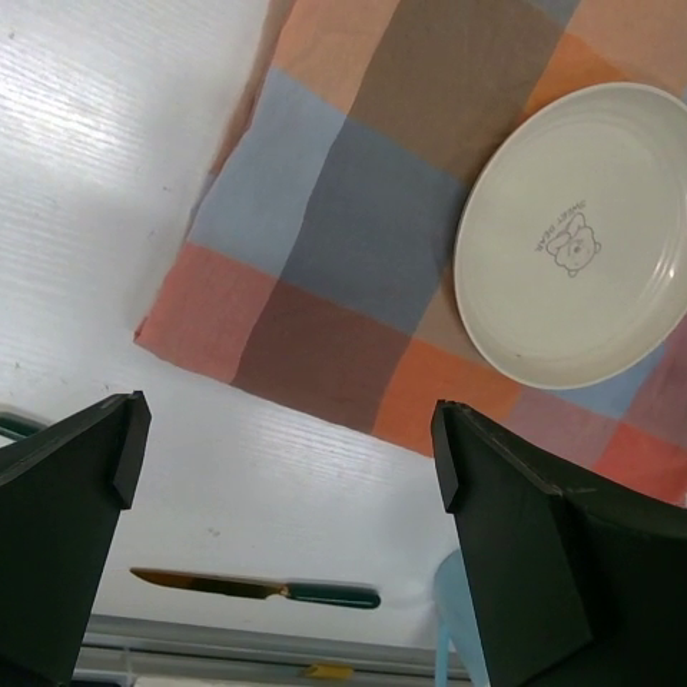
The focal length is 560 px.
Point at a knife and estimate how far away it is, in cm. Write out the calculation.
Location: (314, 593)
Opposite edges: (138, 577), (379, 599)
Span in pixels = sqrt((379 - 138)^2 + (599 - 577)^2) = 242 px
Actual span: about 19.0 cm
Depth = focal length * actual span / span in pixels = 560 * 19.0 / 242 = 44.0 cm
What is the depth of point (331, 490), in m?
0.410
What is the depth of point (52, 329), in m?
0.324
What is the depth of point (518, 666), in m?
0.095
